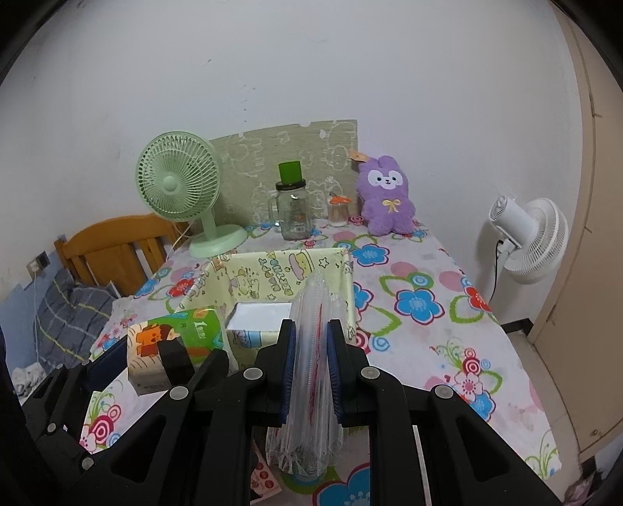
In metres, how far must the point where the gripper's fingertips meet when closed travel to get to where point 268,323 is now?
0.22

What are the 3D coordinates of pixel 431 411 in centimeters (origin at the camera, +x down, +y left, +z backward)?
(4.7, -4.0, -6.0)

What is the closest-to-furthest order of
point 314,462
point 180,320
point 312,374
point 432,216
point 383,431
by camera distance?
point 383,431 → point 314,462 → point 312,374 → point 180,320 → point 432,216

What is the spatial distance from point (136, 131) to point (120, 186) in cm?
21.5

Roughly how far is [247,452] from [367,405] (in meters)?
0.04

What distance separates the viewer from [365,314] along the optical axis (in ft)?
1.11

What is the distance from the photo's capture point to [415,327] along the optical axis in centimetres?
30.3

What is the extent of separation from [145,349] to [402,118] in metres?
0.71

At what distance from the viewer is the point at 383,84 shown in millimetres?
482

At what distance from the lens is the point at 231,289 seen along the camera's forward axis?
1.173 feet

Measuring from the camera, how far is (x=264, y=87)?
1.644ft

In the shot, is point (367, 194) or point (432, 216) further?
point (432, 216)

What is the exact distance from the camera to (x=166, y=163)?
15.74 inches

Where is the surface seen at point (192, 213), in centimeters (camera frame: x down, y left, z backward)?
(-12.2, 26.6, -48.9)

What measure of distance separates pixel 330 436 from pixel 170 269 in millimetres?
581

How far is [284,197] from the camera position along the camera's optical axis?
1.741 feet

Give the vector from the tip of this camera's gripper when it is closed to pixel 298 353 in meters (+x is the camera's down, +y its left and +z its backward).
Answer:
(0.008, 0.007, 0.011)

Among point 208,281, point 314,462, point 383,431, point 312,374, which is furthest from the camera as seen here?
point 208,281

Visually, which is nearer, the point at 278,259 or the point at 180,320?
the point at 180,320

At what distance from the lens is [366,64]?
453 mm

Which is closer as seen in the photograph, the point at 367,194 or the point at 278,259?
the point at 278,259

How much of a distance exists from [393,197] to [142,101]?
0.82 metres

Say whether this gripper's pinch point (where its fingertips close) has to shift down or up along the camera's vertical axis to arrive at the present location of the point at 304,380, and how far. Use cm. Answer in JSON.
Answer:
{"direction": "down", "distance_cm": 1.8}

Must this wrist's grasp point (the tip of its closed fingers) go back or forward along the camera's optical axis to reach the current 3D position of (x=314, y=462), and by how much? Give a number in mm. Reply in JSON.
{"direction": "back", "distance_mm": 47}

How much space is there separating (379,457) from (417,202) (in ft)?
2.38

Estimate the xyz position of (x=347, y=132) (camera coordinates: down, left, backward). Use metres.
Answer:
(-0.361, -0.100, -0.565)

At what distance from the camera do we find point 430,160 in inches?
23.04
